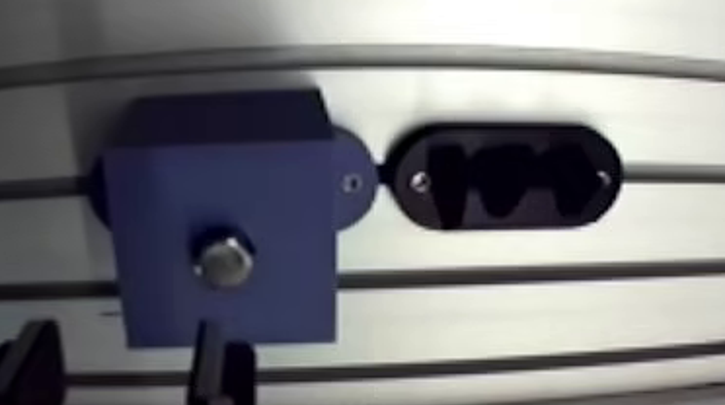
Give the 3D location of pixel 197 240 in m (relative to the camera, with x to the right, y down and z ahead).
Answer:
(-0.053, 0.012, 0.239)

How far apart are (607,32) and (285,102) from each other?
14.1 cm

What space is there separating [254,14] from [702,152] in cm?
21.4

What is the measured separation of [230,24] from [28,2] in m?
0.08

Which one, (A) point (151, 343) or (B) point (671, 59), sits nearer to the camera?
(A) point (151, 343)

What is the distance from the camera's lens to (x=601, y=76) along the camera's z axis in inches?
12.22

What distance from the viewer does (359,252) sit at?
327mm

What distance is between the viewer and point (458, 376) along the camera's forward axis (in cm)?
36.0

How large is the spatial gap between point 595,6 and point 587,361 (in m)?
0.18

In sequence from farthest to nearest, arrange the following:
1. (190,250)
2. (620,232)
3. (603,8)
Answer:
(620,232), (603,8), (190,250)

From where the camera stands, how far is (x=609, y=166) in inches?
12.27

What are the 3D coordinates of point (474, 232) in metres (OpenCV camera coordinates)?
(0.050, 0.013, 0.331)

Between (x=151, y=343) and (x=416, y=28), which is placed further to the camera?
(x=416, y=28)

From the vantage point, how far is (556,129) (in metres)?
0.31

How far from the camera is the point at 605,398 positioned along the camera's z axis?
0.38 metres

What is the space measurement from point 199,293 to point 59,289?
11.3 centimetres

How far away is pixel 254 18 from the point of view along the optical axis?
28.4cm

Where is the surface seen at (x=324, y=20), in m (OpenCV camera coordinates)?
(-0.014, -0.072, 0.288)

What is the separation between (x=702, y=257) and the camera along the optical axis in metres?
0.35

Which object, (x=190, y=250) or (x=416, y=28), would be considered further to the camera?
(x=416, y=28)

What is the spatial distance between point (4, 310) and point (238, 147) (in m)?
0.17

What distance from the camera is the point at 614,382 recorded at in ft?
1.23

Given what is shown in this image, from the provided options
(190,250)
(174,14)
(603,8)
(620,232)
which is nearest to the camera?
(190,250)
